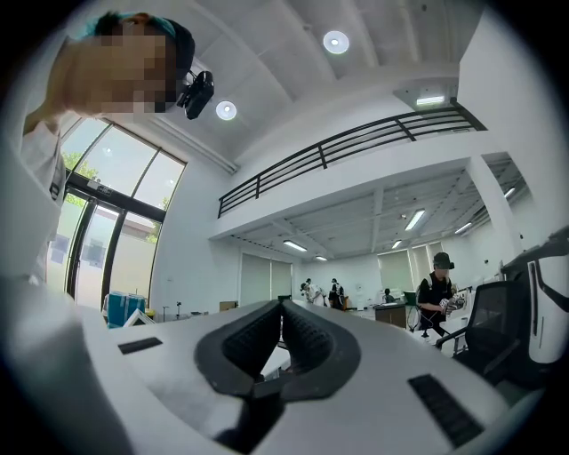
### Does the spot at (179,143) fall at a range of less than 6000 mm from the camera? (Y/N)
Y

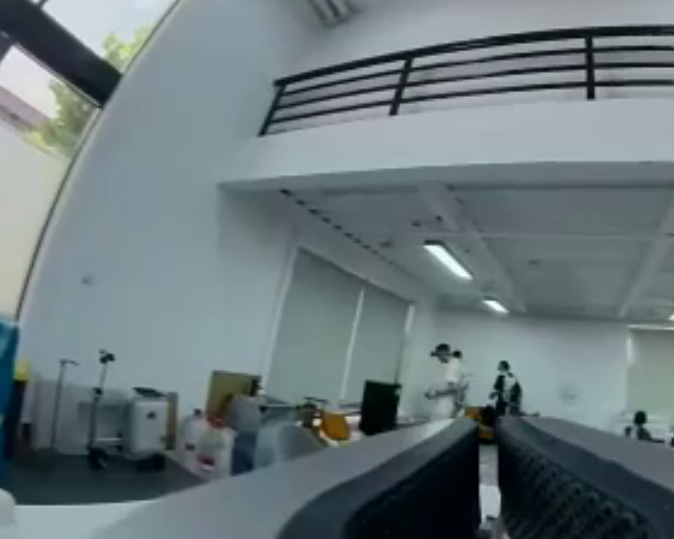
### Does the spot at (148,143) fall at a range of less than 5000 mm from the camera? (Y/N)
Y

